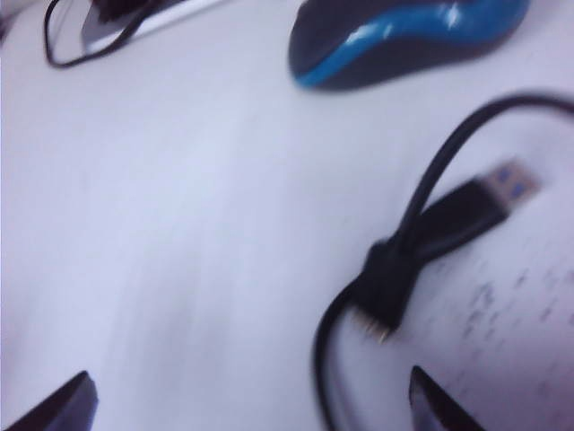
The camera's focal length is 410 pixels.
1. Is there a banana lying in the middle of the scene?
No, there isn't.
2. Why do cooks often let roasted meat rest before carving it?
Resting helps the meat hold on to its juices when it is cut.
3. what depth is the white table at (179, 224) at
approx. 7.8 inches
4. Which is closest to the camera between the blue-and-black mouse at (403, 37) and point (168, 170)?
the blue-and-black mouse at (403, 37)
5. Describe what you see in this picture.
A blurry view shows a pale surface with a blue and black computer mouse near the top. A black cable and a dark USB connector lie on the right side, and dark gripper tips show at the bottom edge.
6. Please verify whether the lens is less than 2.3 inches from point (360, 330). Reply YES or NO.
NO
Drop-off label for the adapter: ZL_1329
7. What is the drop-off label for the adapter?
The drop-off label for the adapter is ZL_1329.
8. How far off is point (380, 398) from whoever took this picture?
approx. 4.9 inches
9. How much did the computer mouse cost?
I can't tell the price of the mouse from a photo.
